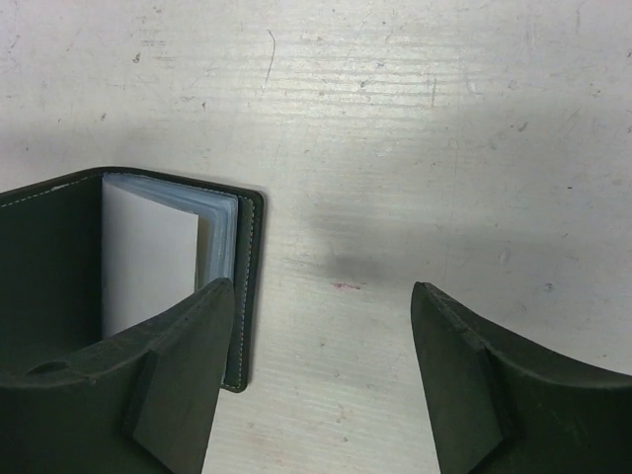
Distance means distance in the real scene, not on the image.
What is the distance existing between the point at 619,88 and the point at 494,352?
0.404ft

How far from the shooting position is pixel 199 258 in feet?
0.656

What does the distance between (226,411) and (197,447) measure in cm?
12.8

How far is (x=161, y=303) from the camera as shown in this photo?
0.212 meters

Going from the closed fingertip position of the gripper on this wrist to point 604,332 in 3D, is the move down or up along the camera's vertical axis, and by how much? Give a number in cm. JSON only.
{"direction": "down", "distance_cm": 2.0}

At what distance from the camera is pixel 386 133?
173mm

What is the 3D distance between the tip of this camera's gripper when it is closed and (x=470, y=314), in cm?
5.6

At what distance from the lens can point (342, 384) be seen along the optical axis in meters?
0.208

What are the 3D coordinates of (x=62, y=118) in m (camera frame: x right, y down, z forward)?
(-0.126, -0.059, 0.215)

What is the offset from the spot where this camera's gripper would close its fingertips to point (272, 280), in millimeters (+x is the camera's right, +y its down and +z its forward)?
(-22, 3, 55)

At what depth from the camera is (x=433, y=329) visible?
0.119 m

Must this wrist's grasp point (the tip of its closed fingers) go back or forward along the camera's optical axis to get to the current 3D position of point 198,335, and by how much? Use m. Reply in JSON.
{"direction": "back", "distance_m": 0.040}

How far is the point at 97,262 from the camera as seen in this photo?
0.212 m

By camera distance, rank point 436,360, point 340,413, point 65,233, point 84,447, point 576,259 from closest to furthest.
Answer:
1. point 84,447
2. point 436,360
3. point 576,259
4. point 65,233
5. point 340,413

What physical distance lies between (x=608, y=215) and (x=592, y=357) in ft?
0.196

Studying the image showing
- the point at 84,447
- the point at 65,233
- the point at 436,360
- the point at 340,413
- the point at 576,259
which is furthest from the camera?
the point at 340,413

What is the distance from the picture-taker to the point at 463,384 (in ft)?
0.303

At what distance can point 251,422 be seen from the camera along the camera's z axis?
229 mm

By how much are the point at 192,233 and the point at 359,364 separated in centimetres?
9.9

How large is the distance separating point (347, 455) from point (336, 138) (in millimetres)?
157

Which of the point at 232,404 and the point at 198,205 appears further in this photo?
the point at 232,404

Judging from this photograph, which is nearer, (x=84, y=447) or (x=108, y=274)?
(x=84, y=447)

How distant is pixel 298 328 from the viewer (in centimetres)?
20.7

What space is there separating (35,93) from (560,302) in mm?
263

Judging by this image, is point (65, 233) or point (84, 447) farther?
point (65, 233)

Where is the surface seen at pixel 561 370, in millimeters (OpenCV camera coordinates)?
(41, 22, 70)

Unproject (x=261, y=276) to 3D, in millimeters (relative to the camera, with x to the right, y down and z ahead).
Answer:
(-26, 19, 205)
